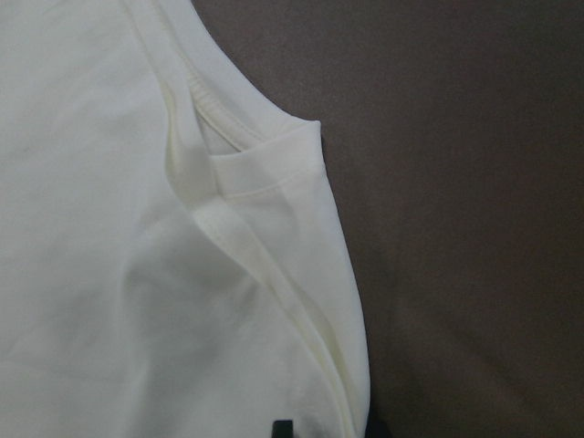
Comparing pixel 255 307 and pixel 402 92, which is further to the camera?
pixel 402 92

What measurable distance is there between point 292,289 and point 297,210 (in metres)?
0.034

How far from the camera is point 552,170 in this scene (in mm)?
176

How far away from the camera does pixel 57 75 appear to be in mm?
222

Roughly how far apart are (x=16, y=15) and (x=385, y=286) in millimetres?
252

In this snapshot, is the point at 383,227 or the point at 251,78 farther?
the point at 251,78

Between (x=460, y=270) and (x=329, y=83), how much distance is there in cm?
10.4

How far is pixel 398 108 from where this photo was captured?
0.194 m

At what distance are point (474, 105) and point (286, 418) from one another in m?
0.154

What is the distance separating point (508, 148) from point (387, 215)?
0.198 ft

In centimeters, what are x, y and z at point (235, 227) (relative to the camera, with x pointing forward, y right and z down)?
(18.1, -2.5, 0.4)

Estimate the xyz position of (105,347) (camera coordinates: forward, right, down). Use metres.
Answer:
(0.174, -0.077, 0.054)

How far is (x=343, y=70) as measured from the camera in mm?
204

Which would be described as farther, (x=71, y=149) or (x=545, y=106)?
(x=71, y=149)

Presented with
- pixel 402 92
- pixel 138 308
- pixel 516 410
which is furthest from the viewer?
pixel 402 92

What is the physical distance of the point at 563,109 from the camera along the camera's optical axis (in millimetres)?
184

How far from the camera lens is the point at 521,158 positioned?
0.179 m

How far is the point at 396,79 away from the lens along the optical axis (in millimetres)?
199

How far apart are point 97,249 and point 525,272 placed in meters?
0.180

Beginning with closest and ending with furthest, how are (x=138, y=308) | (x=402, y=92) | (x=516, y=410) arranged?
1. (x=516, y=410)
2. (x=138, y=308)
3. (x=402, y=92)

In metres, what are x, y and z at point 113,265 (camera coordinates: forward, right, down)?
(0.184, -0.078, 0.021)

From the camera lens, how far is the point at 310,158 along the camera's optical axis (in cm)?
18.7

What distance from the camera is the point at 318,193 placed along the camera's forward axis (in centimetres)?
18.2
